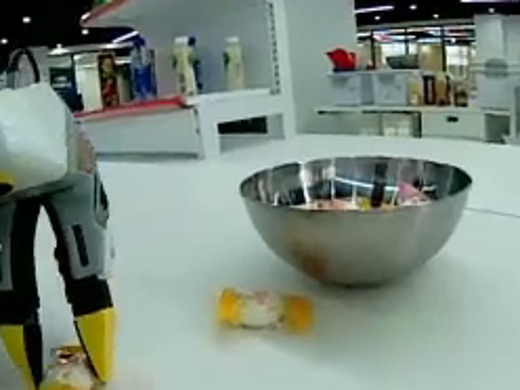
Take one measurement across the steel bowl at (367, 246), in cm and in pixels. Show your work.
Physical size ≈ 15.2 cm
Edges: (254, 222), (456, 222)
Apparent size = 456 − 254 = 202 px
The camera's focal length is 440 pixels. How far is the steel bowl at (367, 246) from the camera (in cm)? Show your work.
Distance from the camera = focal length × physical size / apparent size = 440 × 15.2 / 202 = 33.1 cm
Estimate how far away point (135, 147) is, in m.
1.345
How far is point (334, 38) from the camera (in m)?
3.284
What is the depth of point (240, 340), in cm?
31.4
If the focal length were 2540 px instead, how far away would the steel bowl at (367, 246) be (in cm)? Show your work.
Distance from the camera = focal length × physical size / apparent size = 2540 × 15.2 / 202 = 191.1 cm
